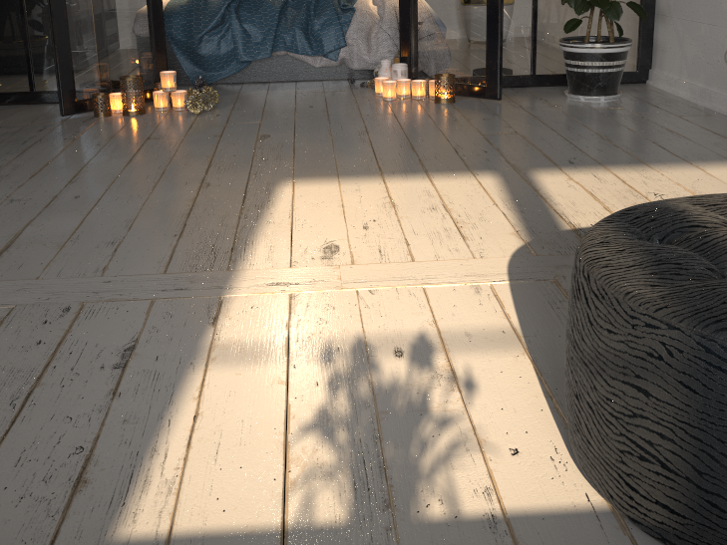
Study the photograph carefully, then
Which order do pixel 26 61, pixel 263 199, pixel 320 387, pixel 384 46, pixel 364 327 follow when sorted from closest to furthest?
pixel 320 387 → pixel 364 327 → pixel 263 199 → pixel 26 61 → pixel 384 46

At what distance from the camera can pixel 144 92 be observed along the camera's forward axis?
14.9ft

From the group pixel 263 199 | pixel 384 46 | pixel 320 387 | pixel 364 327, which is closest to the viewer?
pixel 320 387

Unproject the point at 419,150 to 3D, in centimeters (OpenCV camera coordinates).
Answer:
(22, -47, 342)

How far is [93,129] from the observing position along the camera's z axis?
3.98 m

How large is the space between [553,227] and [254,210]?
2.97ft

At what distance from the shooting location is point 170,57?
510 centimetres

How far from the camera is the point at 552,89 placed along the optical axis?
15.5ft

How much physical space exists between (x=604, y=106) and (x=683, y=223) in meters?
2.98

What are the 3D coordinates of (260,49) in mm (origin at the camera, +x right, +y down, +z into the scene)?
(-589, -1277, 4956)

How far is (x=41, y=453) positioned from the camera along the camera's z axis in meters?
1.47

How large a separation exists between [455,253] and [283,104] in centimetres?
242

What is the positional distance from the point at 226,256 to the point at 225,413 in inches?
32.3

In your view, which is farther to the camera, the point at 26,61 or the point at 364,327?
the point at 26,61

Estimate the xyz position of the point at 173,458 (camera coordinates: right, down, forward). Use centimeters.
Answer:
(-30, 30, 144)

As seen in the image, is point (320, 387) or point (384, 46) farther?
point (384, 46)

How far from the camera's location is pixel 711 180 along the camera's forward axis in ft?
9.53

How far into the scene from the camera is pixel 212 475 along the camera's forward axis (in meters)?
1.40

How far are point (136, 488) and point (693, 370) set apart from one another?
0.82 metres

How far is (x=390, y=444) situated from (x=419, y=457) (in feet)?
0.19

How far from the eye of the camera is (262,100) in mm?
4614

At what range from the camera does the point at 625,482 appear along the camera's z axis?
1212mm
